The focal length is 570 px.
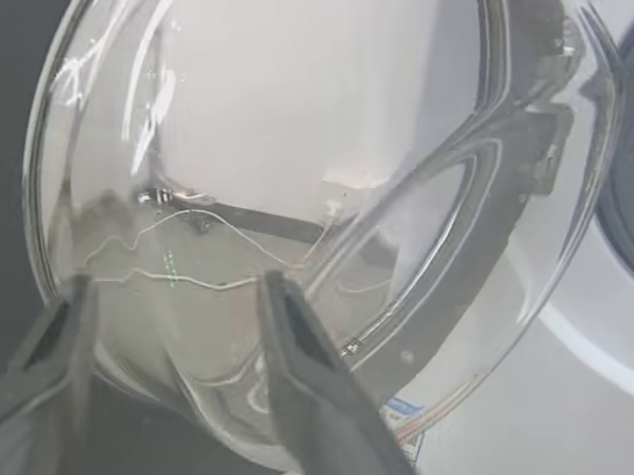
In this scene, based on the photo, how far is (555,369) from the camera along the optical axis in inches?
22.81

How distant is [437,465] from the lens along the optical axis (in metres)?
0.672

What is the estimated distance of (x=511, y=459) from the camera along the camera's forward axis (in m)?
0.637

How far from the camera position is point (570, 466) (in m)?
0.616

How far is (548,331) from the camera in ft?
1.854

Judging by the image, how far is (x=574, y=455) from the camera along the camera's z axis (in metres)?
0.610

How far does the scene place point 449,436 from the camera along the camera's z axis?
65.0 cm

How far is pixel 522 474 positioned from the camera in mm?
641
